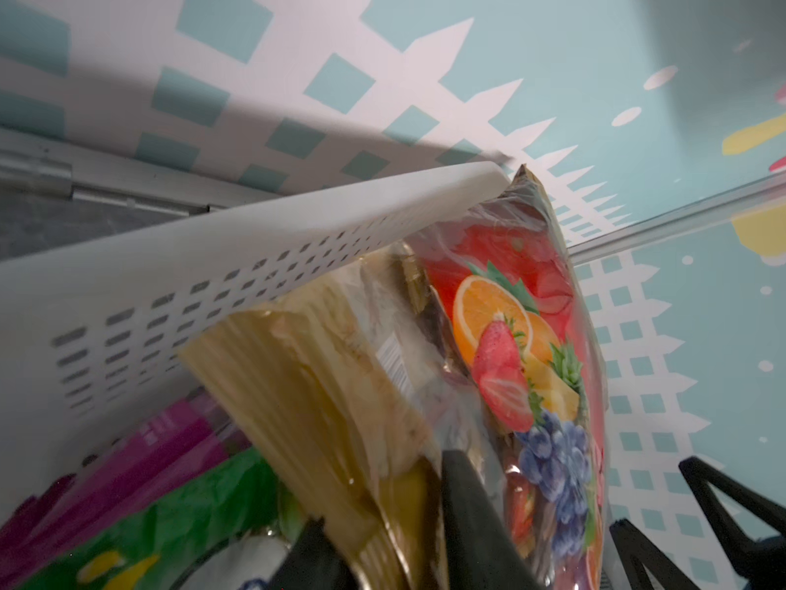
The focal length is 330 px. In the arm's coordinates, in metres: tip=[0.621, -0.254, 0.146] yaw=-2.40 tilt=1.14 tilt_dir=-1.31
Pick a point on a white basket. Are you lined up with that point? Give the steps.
White basket: pixel (54, 333)
Where the gripper would land if lowered vertically: (398, 472)
Offset right in the image ≈ -0.082 m
Offset up in the image ≈ 0.028 m
Image right, in the arm's axes = (cos(yaw), sin(yaw)) = (cos(-2.40), sin(-2.40)) = (-0.737, -0.675)
Image up, in the arm's axes = (-sin(yaw), cos(yaw)) = (0.675, -0.737)
Move = offset right × image right + offset up × image up = -0.082 × (-0.737, -0.675) + 0.028 × (0.675, -0.737) = (0.079, 0.035) m
New position = tip + move = (0.621, -0.254) + (0.079, 0.035) = (0.700, -0.219) m
Distance to move = √(0.079² + 0.035²) = 0.086 m
Lined up (within 0.02 m)? 0.086 ≥ 0.02, so no
